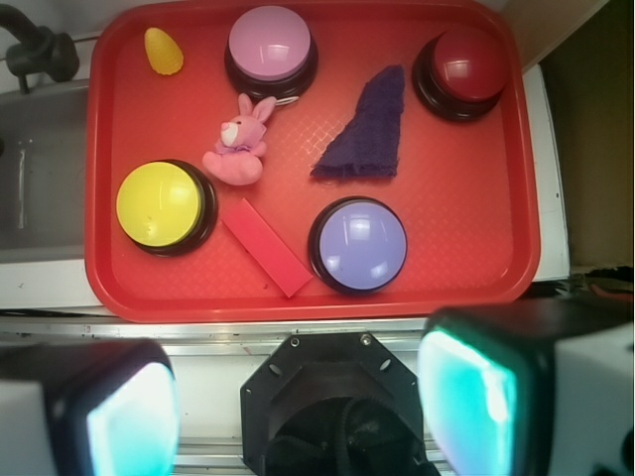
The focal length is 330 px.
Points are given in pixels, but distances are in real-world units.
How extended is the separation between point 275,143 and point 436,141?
15.0 cm

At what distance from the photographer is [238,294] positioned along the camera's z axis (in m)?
0.291

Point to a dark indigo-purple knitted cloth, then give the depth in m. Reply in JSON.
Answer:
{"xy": [364, 128], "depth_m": 0.286}

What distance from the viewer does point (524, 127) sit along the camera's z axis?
29.1 cm

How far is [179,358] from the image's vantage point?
284 millimetres

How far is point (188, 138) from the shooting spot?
0.991 feet

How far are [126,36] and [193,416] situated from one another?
1.195 feet

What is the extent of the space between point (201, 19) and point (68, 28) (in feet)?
0.459

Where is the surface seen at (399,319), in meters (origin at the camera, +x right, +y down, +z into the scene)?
(0.087, 0.069, 0.289)

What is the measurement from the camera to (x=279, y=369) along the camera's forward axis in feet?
0.883

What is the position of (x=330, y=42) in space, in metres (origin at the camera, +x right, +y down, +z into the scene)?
(0.028, -0.192, 0.306)

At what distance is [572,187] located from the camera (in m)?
0.299

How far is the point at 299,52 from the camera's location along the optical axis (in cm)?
27.9

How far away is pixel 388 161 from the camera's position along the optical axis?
284 millimetres

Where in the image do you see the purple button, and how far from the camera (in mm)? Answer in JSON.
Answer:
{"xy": [358, 244], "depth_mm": 264}

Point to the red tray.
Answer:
(109, 199)

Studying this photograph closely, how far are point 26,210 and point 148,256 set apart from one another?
138 millimetres
